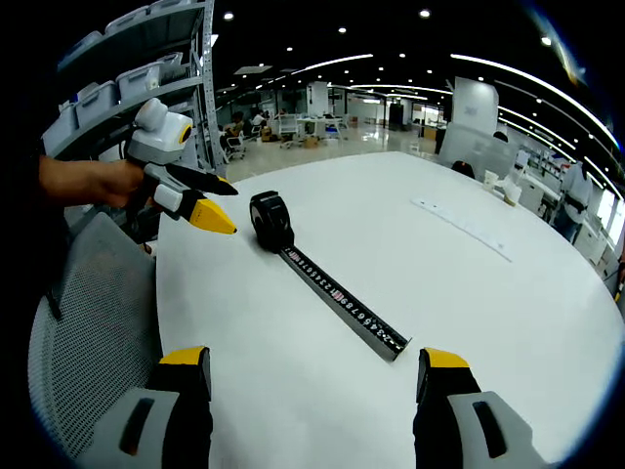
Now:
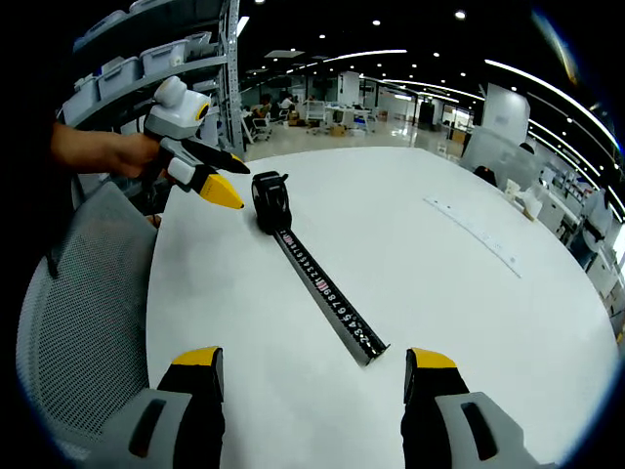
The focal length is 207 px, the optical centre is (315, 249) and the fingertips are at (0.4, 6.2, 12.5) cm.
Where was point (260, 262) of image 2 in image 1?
[270, 281]
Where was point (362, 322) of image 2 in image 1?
[382, 323]
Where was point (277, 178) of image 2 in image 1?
[277, 197]
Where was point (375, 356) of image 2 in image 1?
[400, 350]
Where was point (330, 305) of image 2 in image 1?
[350, 312]
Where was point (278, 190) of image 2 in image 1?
[280, 209]
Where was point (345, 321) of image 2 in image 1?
[366, 325]
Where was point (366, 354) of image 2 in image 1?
[392, 350]
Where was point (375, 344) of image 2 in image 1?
[398, 340]
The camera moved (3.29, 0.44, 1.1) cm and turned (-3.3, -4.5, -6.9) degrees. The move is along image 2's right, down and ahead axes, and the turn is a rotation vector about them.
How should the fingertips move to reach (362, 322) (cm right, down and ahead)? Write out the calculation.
Same point in image 1: (382, 323)
Lens distortion: too large to triangulate
Depth ≈ 19.7 cm
Right of the camera ≈ 4.8 cm
Down from the camera ≈ 7.4 cm
Offset = (right, down, depth) − fingertips = (4.8, 7.4, 19.7) − (0.4, 6.2, 12.5) = (4.4, 1.2, 7.2) cm
If I closed now, would that point be between the fingertips? no
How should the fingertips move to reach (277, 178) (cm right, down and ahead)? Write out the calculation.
Same point in image 1: (277, 197)
Lens distortion: small
With the camera's turn undone = (277, 197) rotated by (3.3, 4.5, 6.9) degrees = (300, 181)
Disparity in x = 300 − 277 = 23 px
Pixels from centre = 300 − 315 = -15 px
Depth = (focal length × move right − pixels from centre × move ahead) ÷ disparity = (207 × 3.29 − (-15) × 1.1) ÷ 23 = (681.03 − (-16.5)) ÷ 23 = 697.53 ÷ 23 = 30.3 cm
Right of the camera ≈ -5.9 cm
Down from the camera ≈ -11.0 cm
Offset = (right, down, depth) − fingertips = (-5.9, -11.0, 30.3) − (0.4, 6.2, 12.5) = (-6.3, -17.2, 17.8) cm
If I closed now, would that point be between the fingertips? no
